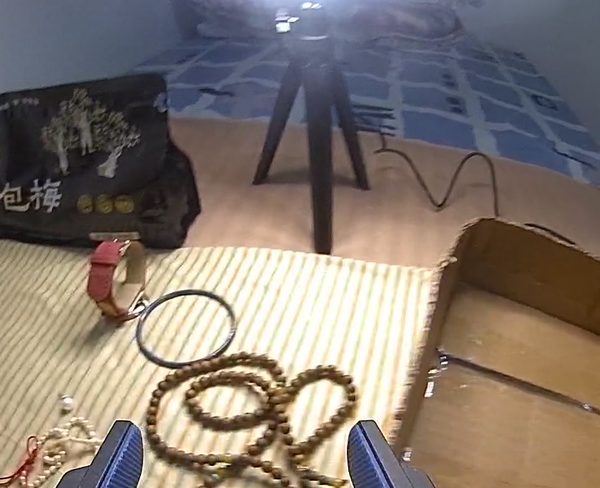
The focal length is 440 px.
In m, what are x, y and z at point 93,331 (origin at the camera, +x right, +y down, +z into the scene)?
(-0.149, 0.060, 0.284)

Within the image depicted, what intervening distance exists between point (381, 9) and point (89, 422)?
1060 mm

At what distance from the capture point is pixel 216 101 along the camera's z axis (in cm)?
65.2

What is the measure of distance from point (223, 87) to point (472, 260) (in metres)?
0.539

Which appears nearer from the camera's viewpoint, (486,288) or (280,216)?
(486,288)

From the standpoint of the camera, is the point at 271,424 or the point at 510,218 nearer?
the point at 271,424

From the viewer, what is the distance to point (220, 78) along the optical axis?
76.3 cm

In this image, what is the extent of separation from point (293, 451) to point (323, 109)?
0.249 m

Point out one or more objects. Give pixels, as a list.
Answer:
- brown bead strand (254,446)

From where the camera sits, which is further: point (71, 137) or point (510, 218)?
point (510, 218)

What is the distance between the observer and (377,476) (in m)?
0.085

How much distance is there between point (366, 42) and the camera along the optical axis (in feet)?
3.323

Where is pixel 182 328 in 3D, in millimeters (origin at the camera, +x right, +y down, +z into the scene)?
(-81, 57, 288)

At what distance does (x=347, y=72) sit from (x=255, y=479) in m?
0.769

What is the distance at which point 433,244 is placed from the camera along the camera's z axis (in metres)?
0.375

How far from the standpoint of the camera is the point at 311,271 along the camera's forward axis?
13.19 inches

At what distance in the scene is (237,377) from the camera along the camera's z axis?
0.831ft

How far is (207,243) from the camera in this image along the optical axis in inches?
14.36
